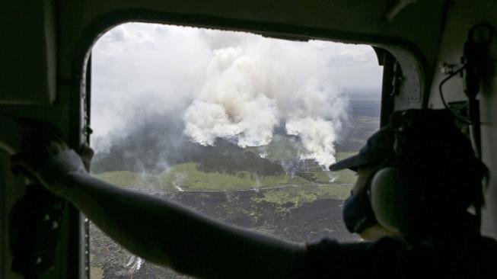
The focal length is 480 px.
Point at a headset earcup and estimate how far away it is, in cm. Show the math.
Location: (395, 199)
Edge pixels: (387, 167), (404, 232)
Span in the image = √((404 - 387)² + (232 - 167)²) = 67 px
Actual span ≈ 9.5 cm
Distance = focal length · actual span / span in the image = 480 · 9.5 / 67 = 68.1 cm
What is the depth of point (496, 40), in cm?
96.8
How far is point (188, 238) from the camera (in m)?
0.635
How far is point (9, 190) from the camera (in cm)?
93.3
